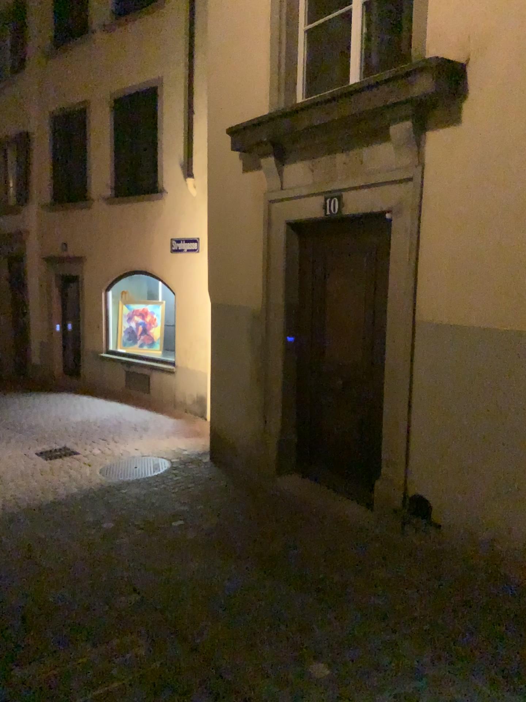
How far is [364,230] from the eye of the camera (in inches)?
178

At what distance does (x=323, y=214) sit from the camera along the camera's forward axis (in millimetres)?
4715

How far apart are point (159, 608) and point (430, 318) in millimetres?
2429

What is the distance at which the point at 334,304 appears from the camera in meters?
4.85

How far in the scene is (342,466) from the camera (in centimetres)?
496

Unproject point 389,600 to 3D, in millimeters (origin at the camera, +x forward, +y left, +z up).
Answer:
(3223, -699, -1414)

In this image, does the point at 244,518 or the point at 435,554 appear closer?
the point at 435,554

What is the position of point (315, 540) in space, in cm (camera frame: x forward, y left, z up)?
(406, -37, -136)

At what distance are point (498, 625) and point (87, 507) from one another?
3131 millimetres

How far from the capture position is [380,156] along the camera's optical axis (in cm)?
417

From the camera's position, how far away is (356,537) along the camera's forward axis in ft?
13.4

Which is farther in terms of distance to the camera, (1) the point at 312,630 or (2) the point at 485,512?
(2) the point at 485,512

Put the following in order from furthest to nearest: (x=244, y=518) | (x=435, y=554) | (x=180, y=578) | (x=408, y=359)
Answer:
(x=244, y=518), (x=408, y=359), (x=435, y=554), (x=180, y=578)

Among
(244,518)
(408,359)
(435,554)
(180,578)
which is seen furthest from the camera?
(244,518)

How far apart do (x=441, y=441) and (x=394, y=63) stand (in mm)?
2615

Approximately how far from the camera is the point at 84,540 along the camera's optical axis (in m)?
4.09

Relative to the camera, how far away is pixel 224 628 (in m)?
2.95

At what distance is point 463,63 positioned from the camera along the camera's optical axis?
11.7ft

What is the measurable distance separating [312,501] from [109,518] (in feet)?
5.29

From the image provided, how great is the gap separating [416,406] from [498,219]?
1345 millimetres

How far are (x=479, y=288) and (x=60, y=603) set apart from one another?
9.96ft

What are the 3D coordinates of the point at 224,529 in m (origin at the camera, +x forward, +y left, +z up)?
(4.29, 0.27, -1.36)

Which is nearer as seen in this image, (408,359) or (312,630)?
(312,630)
